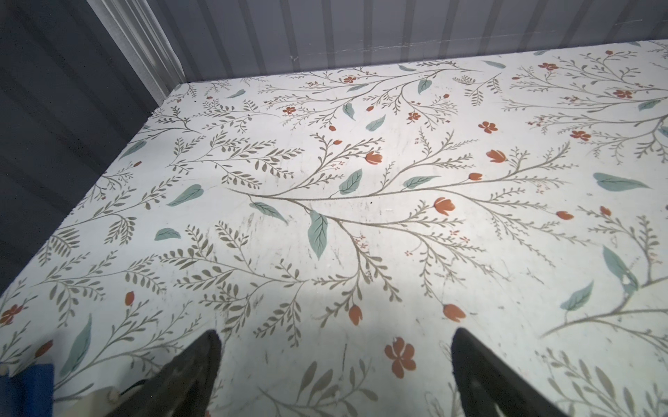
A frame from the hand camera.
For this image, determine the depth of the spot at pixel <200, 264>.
The spot at pixel <200, 264> appears at a camera distance of 17.3cm.

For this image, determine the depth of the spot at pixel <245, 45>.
The spot at pixel <245, 45> appears at a camera distance of 36.1cm.

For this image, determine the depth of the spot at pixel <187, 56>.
The spot at pixel <187, 56> appears at a camera distance of 37.5cm.

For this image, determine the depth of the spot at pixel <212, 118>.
The spot at pixel <212, 118> appears at a camera distance of 29.0cm.

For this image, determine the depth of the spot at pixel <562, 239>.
The spot at pixel <562, 239> appears at a camera distance of 15.7cm.

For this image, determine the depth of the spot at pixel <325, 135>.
The spot at pixel <325, 135> appears at a camera distance of 24.7cm.

